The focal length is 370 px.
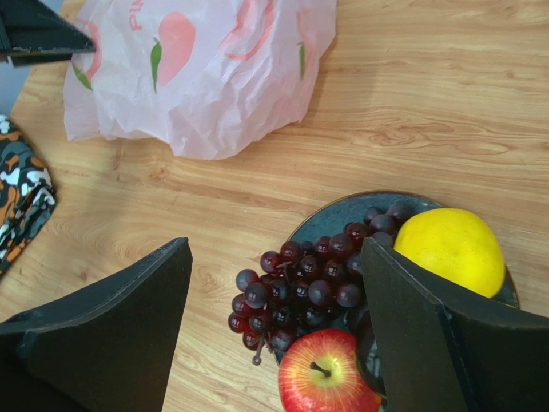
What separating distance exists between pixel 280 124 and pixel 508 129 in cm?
21.8

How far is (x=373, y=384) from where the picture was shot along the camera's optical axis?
22.9cm

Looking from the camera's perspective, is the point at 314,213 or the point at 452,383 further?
the point at 314,213

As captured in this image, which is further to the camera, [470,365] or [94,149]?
[94,149]

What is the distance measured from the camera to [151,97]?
364 mm

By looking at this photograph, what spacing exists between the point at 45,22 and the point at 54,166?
28.9 cm

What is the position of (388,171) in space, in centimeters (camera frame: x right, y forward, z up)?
(11.7, 37.8, 3.6)

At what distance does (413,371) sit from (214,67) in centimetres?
28.2

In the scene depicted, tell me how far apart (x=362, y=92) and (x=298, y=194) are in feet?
0.449

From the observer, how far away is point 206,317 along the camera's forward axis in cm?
40.9

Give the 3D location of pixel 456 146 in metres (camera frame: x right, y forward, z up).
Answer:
(0.178, 0.359, 0.058)

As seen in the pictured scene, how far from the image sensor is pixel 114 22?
376mm

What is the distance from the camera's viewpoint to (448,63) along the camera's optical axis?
0.387 m

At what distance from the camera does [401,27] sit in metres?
0.422

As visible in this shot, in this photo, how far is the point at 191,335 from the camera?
40.9cm

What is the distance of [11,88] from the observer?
713 millimetres

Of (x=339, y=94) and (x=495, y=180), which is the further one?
(x=339, y=94)

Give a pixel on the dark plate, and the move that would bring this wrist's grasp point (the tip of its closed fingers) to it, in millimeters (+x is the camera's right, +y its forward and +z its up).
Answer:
(326, 216), offset (51, 213, 6)
